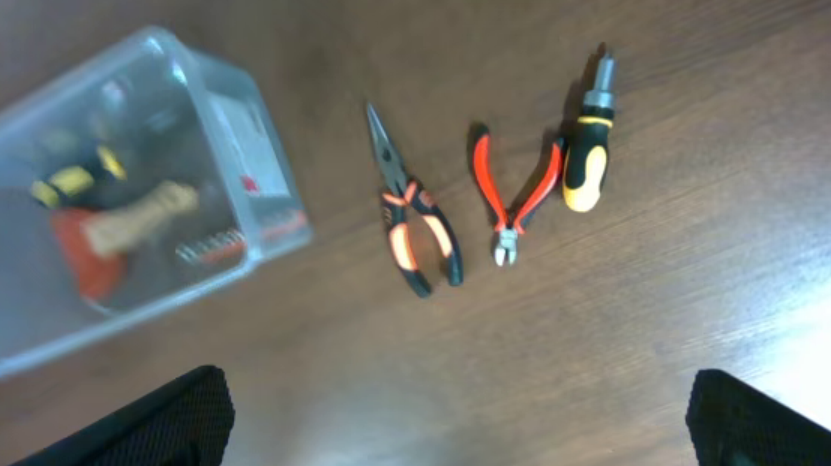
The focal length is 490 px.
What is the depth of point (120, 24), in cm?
46.8
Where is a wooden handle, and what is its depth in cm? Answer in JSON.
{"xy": [119, 228], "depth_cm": 46.8}
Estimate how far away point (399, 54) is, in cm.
40.2
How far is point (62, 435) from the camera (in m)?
0.54
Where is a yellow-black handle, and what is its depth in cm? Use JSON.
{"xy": [588, 156], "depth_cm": 34.5}
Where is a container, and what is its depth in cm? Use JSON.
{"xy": [152, 117], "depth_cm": 46.7}
